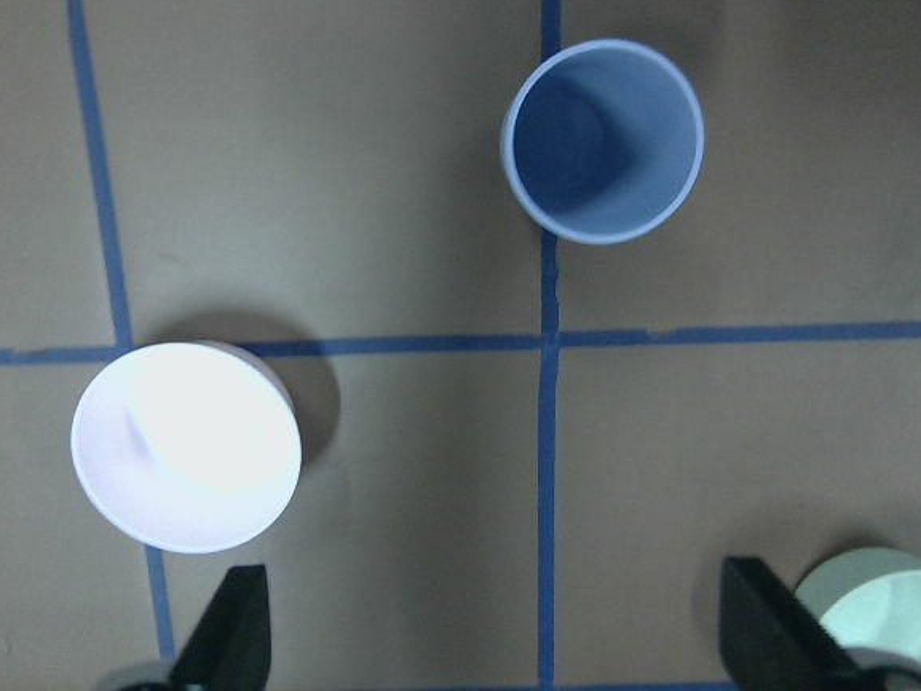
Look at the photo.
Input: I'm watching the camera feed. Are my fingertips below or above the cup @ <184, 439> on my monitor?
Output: Below.
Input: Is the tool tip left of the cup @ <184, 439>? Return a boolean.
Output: false
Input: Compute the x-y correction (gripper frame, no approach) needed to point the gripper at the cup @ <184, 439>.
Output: Left 166 mm, then down 54 mm.
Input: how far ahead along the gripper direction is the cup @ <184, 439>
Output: About 293 mm.
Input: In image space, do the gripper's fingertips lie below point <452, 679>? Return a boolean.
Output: False.
